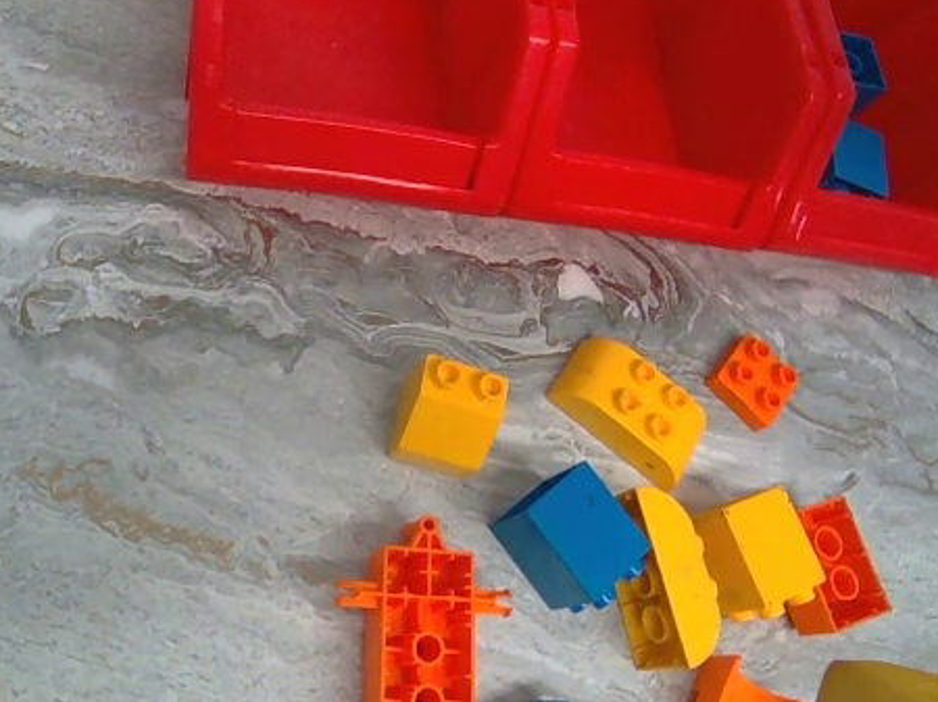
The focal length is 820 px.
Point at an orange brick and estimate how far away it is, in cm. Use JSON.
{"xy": [751, 382], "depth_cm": 34.7}
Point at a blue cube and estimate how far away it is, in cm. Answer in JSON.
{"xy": [872, 80], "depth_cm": 39.1}
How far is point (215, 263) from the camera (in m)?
0.305
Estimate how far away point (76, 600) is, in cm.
25.4
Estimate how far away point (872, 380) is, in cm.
38.6
